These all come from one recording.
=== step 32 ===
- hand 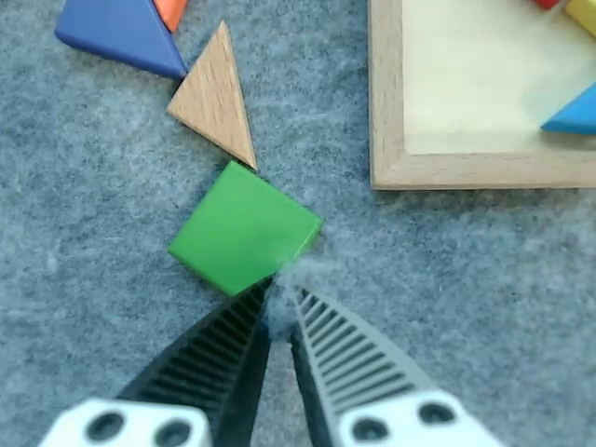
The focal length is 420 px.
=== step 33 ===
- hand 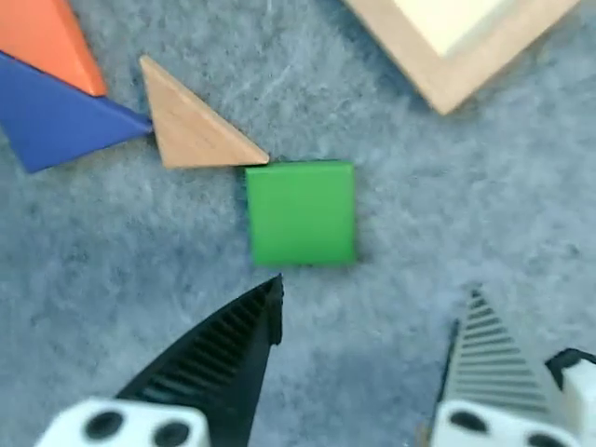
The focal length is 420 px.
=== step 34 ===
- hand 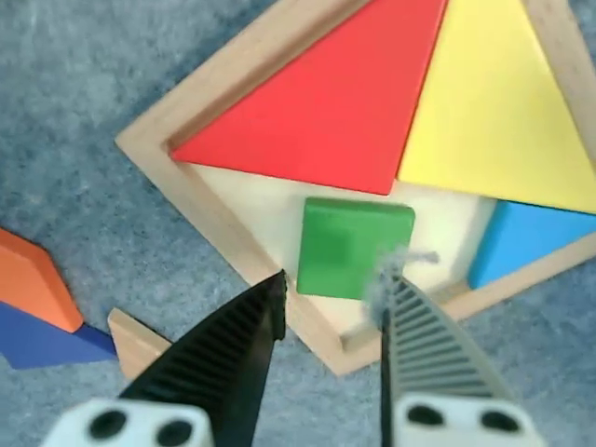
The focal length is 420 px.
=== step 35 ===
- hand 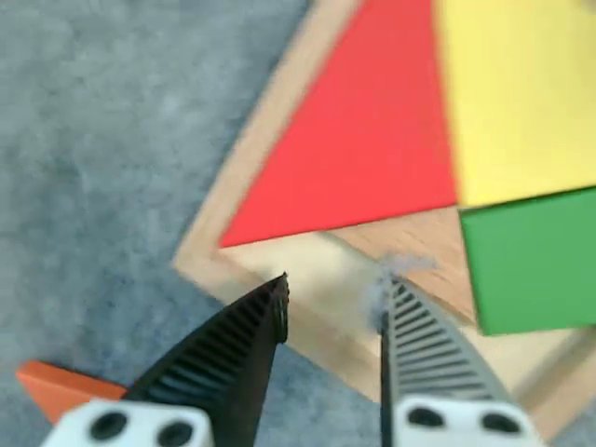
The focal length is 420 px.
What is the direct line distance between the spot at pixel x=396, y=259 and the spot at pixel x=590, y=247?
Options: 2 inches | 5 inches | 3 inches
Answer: 2 inches
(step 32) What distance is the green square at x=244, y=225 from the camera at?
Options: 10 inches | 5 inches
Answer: 5 inches
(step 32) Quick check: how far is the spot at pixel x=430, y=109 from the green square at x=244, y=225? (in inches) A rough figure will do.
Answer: 3 inches
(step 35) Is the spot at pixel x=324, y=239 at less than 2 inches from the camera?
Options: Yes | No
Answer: No
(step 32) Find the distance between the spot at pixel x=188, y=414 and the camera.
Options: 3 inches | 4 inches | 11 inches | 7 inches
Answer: 3 inches
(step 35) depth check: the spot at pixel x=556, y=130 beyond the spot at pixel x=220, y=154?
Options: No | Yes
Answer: No
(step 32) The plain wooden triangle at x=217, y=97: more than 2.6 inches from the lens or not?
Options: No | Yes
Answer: Yes
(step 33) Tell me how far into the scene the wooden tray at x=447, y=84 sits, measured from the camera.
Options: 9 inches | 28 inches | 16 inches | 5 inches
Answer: 5 inches
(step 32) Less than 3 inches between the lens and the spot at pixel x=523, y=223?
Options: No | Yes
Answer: No
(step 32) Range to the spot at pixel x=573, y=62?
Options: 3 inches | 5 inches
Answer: 5 inches
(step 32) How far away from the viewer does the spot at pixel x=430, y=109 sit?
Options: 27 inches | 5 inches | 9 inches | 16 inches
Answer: 5 inches
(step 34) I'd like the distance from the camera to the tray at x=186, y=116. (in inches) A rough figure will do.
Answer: 5 inches
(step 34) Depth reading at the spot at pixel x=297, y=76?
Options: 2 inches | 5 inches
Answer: 5 inches
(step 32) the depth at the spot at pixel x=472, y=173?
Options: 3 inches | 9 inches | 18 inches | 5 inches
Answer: 5 inches
